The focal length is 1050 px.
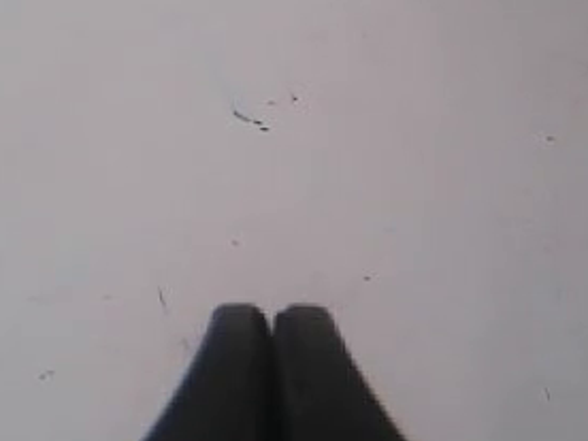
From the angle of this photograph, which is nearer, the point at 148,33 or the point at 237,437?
the point at 237,437

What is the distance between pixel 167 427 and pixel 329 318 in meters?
0.18

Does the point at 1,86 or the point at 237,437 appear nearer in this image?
the point at 237,437

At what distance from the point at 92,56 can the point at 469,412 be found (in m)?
0.17

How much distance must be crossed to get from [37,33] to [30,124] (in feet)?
0.15

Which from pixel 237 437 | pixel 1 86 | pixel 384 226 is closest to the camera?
pixel 237 437

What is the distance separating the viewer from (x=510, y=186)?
29.9 centimetres

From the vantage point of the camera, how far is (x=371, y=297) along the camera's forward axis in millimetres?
275

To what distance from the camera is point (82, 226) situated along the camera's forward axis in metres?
0.29

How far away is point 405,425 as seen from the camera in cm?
25.1

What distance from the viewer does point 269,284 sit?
0.28 m

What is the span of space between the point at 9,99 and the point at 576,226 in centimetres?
17.5

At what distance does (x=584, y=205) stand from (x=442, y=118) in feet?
0.16

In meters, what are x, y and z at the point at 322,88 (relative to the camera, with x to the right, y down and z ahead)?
(0.009, -0.041, 0.326)

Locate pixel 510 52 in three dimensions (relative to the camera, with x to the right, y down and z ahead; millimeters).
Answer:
(69, -54, 335)

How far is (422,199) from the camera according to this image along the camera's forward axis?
29.6cm

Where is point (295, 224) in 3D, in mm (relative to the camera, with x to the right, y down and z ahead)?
(0, 1, 291)

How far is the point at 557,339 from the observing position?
26.6 cm

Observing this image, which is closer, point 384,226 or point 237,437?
point 237,437

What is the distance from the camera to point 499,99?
32.2 centimetres

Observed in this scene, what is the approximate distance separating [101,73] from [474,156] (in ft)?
0.40

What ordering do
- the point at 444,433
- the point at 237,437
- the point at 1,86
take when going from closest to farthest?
the point at 237,437 → the point at 444,433 → the point at 1,86

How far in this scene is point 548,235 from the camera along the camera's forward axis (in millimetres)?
287
